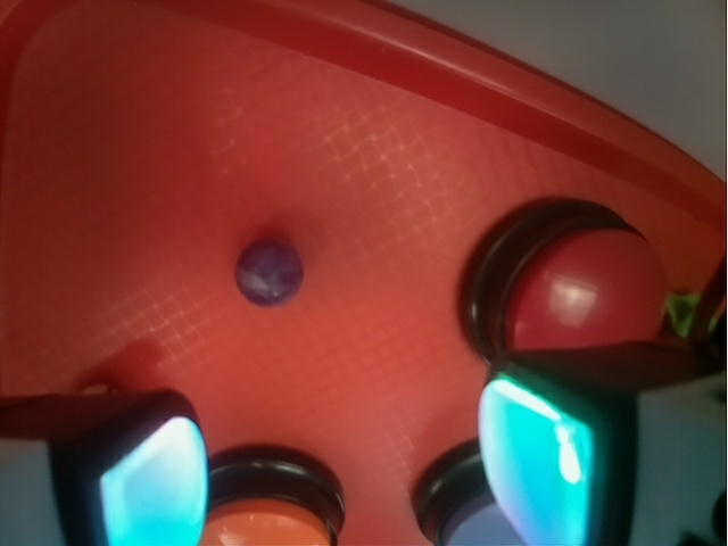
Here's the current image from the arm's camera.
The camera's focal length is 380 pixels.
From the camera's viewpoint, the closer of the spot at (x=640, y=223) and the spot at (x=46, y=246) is the spot at (x=46, y=246).
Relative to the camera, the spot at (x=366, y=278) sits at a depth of 6 inches.
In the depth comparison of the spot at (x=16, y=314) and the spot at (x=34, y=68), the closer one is the spot at (x=34, y=68).
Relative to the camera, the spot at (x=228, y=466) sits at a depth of 7 inches.
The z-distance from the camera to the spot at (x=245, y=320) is 6 inches.
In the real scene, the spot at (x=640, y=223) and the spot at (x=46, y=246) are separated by 10 inches, point to point.
